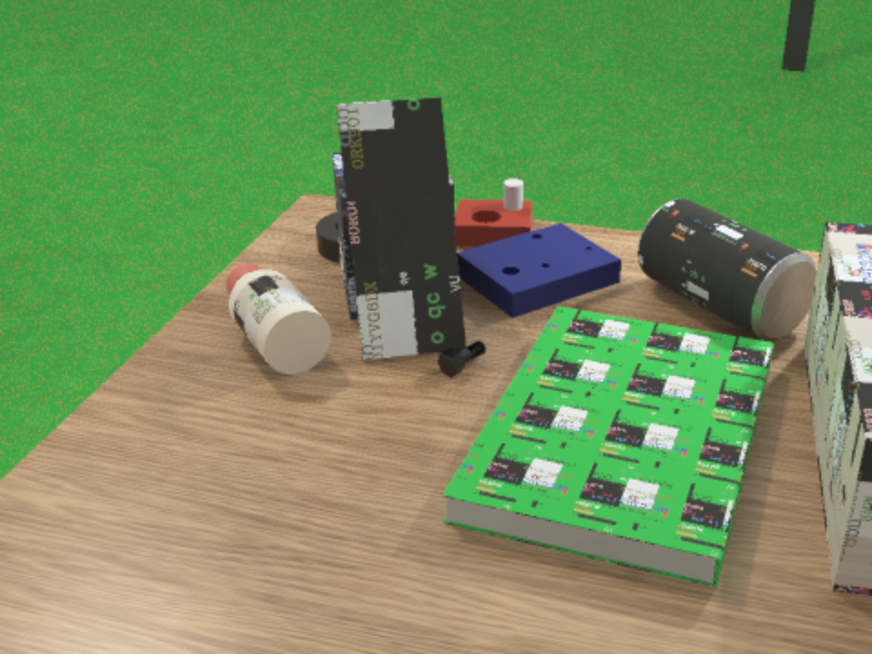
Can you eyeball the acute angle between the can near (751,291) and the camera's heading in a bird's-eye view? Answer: 32°
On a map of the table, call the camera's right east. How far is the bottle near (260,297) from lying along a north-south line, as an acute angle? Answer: 28°
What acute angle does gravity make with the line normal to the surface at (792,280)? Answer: 90°
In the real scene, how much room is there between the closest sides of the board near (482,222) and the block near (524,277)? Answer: 0.009m
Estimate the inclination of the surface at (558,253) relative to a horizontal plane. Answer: 0°
